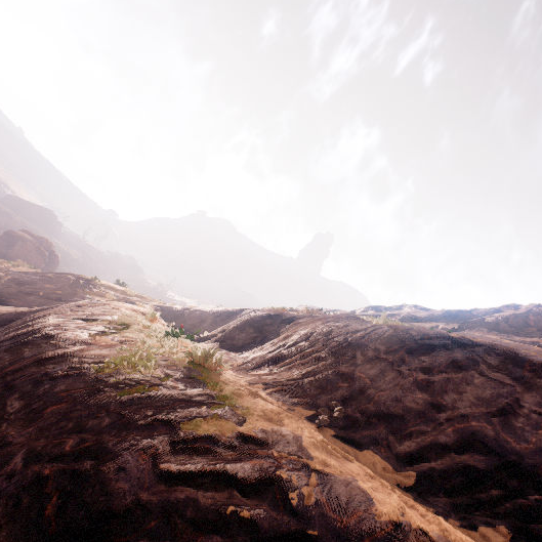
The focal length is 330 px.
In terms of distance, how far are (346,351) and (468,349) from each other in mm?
2172

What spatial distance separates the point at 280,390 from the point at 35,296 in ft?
63.1

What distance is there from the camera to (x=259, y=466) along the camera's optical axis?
282cm

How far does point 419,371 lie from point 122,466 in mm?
4835

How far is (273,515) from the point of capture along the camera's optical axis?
2409 millimetres

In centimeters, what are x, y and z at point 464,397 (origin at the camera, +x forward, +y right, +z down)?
(524, 296, 192)

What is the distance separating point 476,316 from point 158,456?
32.5 metres

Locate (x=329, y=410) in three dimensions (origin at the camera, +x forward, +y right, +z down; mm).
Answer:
(5110, 875, 2106)

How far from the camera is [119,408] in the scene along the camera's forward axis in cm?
326

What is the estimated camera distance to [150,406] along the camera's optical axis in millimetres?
3343

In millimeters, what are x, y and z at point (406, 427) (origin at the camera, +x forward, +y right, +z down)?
(4820, 1903, 2210)

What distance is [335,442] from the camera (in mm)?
4425

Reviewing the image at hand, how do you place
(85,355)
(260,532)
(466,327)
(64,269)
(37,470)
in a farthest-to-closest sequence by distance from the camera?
(64,269) > (466,327) > (85,355) > (37,470) > (260,532)

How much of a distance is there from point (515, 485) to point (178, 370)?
13.7ft

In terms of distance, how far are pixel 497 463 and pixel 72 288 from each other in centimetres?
2312

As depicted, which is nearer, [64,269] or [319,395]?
[319,395]

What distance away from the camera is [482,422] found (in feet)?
15.8

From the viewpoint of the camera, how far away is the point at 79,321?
19.2 ft

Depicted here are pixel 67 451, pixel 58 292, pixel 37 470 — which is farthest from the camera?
pixel 58 292

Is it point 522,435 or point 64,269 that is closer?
point 522,435

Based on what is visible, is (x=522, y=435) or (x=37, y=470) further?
(x=522, y=435)

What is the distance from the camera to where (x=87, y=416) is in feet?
10.2

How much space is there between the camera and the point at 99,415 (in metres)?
3.14
